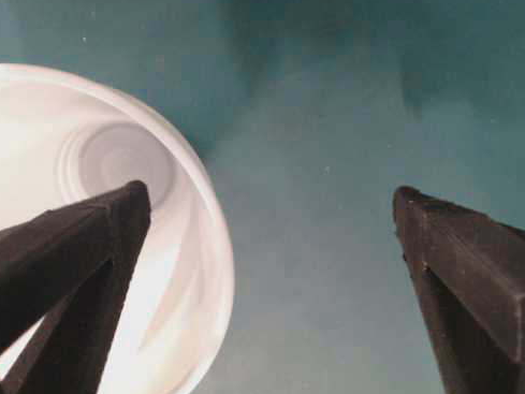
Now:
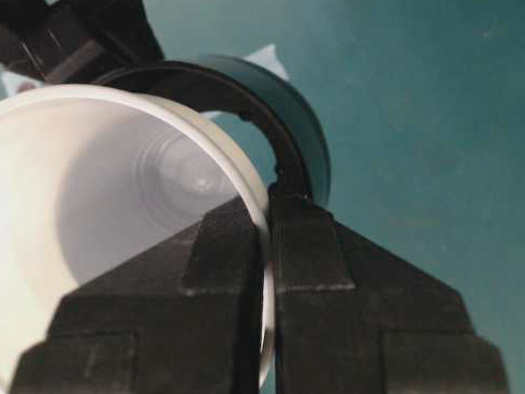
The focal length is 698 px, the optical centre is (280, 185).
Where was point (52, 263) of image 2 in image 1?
out of view
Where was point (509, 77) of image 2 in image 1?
out of view
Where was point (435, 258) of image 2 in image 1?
[336, 177]
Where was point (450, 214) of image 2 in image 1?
[364, 112]
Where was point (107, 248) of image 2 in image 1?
out of view
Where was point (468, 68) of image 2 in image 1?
out of view
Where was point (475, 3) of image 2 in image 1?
out of view
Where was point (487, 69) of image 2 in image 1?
out of view
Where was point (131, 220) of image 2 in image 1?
out of view
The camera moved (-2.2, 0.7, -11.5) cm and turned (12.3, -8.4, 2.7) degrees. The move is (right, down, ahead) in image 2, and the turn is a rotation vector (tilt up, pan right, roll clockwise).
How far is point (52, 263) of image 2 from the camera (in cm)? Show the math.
In image 1: out of view, so can't triangulate
Depth ≈ 17.3 cm
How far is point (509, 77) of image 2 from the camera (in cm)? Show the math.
In image 1: out of view, so can't triangulate
Depth ≈ 30.3 cm
